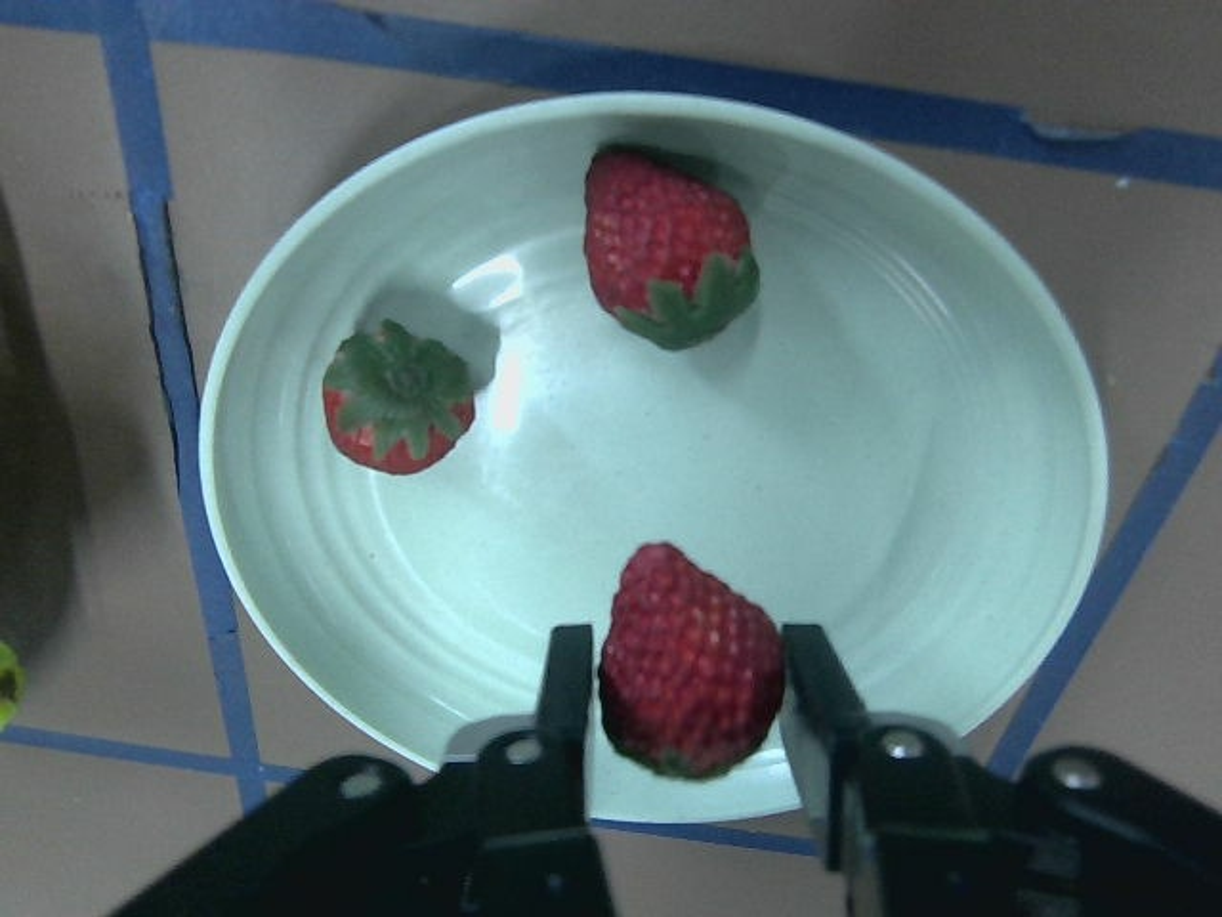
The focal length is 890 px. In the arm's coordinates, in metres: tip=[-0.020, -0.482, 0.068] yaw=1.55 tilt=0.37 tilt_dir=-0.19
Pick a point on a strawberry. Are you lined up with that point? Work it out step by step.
Strawberry: pixel (694, 660)
Spot straight below the gripper: (690, 672)
Offset right in the image ≈ 0.001 m
Offset up in the image ≈ 0.021 m
Image right, in the arm's axes = (cos(yaw), sin(yaw)) = (cos(1.55), sin(1.55)) = (0.021, 1.000)
Image up, in the arm's axes = (-sin(yaw), cos(yaw)) = (-1.000, 0.021)
Move = offset right · image right + offset up · image up = 0.001 · (0.021, 1.000) + 0.021 · (-1.000, 0.021) = (-0.021, 0.001) m
Target = tip + move = (-0.020, -0.482) + (-0.021, 0.001) = (-0.041, -0.481) m
Distance to move = √((-0.021)² + 0.001²) = 0.021 m
Lined up (within 0.02 m)? 0.021 ≥ 0.02, so no
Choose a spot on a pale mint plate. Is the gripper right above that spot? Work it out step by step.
Pale mint plate: pixel (881, 457)
Spot straight below the gripper: (690, 672)
Offset right in the image ≈ 0.043 m
Offset up in the image ≈ 0.007 m
Image right, in the arm's axes = (cos(yaw), sin(yaw)) = (cos(1.55), sin(1.55)) = (0.021, 1.000)
Image up, in the arm's axes = (-sin(yaw), cos(yaw)) = (-1.000, 0.021)
Move = offset right · image right + offset up · image up = 0.043 · (0.021, 1.000) + 0.007 · (-1.000, 0.021) = (-0.006, 0.043) m
Target = tip + move = (-0.020, -0.482) + (-0.006, 0.043) = (-0.026, -0.439) m
Distance to move = √((-0.006)² + 0.043²) = 0.043 m
Lined up (within 0.02 m)? 0.043 ≥ 0.02, so no
